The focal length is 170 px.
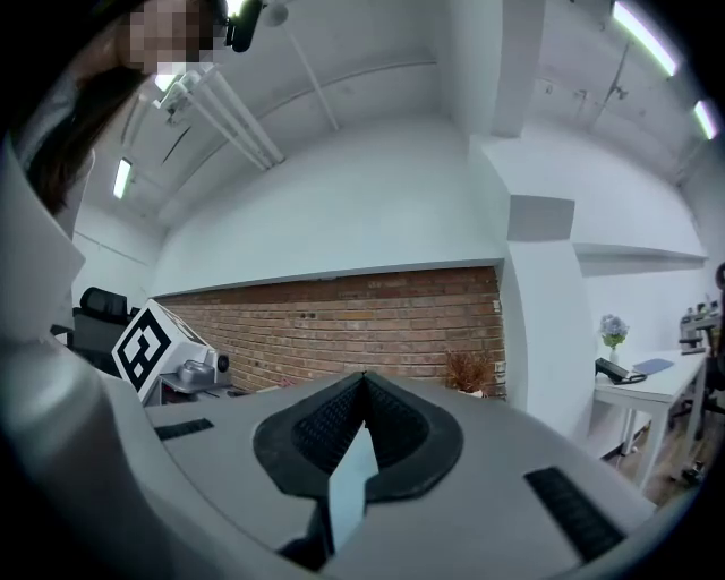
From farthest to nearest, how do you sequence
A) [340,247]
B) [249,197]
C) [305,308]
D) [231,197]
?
[231,197]
[249,197]
[305,308]
[340,247]

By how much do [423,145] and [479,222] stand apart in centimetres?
77.8

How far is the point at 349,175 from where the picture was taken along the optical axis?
109.7 centimetres

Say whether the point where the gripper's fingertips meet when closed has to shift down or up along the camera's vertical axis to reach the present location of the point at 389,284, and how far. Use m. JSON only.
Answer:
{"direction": "up", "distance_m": 0.077}

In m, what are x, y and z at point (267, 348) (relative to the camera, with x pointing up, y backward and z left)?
(-0.410, -1.055, 0.677)

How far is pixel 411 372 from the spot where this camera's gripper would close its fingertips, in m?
0.811

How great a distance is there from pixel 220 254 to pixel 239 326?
2.441 feet

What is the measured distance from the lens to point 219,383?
12.3 cm

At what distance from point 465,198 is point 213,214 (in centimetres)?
267.6

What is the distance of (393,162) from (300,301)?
3.769ft

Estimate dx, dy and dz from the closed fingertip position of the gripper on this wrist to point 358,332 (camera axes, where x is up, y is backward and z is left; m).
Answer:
(-0.186, -0.817, 0.033)

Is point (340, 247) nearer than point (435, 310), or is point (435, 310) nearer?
point (435, 310)

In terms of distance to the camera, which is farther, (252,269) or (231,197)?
(231,197)

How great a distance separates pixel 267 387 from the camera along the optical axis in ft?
3.204

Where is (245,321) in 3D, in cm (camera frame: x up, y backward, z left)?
(-25.4, -118.1, 95.5)

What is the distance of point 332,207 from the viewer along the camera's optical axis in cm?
104.3

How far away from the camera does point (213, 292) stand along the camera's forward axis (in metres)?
1.413

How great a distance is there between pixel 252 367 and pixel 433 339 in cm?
123.8

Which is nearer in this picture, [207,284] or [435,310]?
[435,310]

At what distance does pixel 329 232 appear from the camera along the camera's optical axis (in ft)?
3.247

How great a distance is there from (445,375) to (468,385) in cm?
17.8

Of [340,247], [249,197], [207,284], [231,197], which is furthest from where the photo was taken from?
[231,197]

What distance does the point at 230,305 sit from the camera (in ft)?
4.199

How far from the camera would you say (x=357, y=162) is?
3.674 ft

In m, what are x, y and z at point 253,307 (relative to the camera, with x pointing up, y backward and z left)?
(-0.143, -1.189, 0.878)

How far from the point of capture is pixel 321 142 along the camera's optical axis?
137.7 centimetres

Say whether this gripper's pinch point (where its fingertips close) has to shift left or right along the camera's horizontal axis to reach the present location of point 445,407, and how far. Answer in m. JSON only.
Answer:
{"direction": "right", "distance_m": 0.039}
